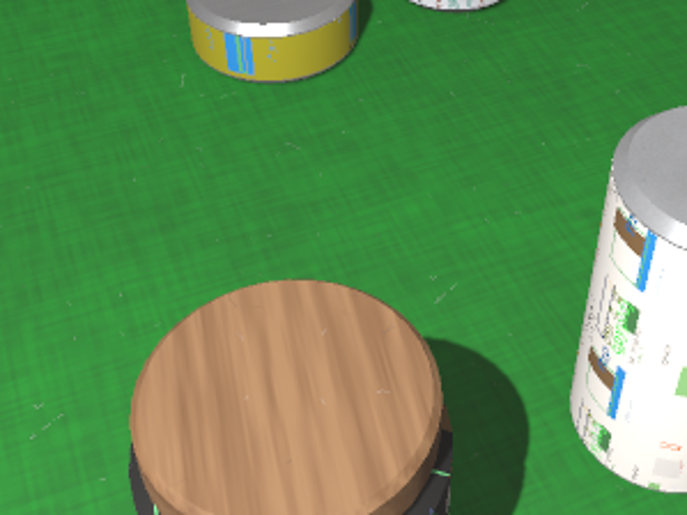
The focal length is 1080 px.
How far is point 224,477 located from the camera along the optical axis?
0.237 m

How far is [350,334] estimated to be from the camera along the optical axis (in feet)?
0.859

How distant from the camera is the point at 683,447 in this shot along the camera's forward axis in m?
0.346

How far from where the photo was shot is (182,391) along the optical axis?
253 millimetres

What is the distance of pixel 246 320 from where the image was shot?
0.266 m
